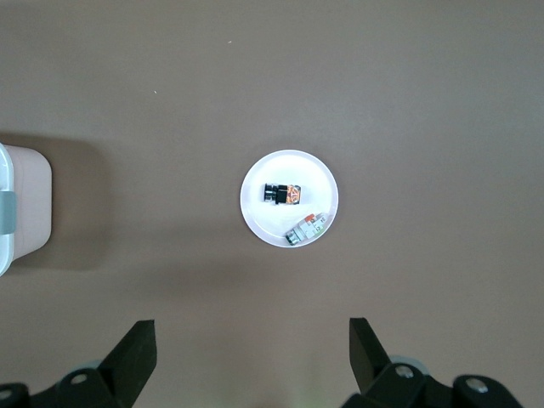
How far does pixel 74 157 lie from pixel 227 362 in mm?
509

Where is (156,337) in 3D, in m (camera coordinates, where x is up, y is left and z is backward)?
(-0.271, 0.239, -0.669)

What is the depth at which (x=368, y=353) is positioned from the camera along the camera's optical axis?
4.64 inches

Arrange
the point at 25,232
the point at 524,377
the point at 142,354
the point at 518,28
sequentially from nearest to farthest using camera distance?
the point at 142,354
the point at 25,232
the point at 518,28
the point at 524,377

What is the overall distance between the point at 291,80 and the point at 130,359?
577 millimetres

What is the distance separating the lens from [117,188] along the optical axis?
0.637 metres

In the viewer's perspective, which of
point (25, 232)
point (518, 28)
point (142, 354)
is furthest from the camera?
point (518, 28)

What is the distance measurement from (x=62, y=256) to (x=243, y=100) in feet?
1.553

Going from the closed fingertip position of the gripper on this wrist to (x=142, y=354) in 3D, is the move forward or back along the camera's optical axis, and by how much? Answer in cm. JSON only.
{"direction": "back", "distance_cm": 2.9}

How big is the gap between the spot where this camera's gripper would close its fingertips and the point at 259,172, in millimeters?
478

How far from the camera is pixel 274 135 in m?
0.625

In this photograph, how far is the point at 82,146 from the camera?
62.9 cm

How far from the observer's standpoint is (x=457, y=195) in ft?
2.080

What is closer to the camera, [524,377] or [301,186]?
[301,186]

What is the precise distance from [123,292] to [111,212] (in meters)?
0.165

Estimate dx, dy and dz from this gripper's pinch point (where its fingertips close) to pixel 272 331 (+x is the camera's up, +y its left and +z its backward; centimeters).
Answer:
(-19.5, -0.8, -50.2)

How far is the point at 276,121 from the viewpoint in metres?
0.622

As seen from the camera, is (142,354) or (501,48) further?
(501,48)

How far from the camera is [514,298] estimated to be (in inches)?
25.79

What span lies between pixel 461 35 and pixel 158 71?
56.8 cm

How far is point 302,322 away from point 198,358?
22.6 centimetres

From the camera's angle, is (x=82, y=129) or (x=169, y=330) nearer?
(x=82, y=129)

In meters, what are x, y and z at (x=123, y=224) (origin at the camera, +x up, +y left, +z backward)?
(-0.038, 0.295, -0.645)

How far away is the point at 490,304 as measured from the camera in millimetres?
657

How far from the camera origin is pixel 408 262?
0.649m

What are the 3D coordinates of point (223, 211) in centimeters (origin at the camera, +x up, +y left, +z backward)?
(-1.1, 9.9, -64.1)

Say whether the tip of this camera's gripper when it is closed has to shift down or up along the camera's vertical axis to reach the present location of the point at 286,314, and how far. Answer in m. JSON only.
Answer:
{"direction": "down", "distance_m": 0.159}
